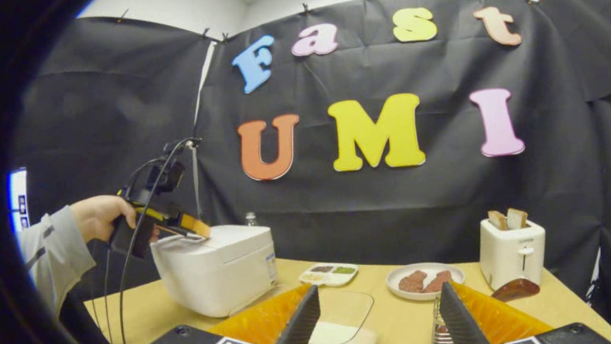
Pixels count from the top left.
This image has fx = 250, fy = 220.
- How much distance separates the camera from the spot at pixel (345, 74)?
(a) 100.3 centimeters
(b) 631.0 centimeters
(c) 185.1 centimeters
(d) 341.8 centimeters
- a
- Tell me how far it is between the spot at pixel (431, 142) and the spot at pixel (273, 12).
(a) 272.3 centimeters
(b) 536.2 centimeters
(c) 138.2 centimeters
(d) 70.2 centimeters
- c
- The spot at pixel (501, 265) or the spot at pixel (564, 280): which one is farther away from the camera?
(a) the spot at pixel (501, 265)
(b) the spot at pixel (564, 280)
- b
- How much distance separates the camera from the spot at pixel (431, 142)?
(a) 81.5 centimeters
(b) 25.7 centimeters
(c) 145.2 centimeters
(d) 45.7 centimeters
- a
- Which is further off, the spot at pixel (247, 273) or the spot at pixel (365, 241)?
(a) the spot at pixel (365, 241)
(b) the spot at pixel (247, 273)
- a
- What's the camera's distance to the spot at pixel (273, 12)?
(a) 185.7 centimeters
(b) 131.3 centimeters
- b
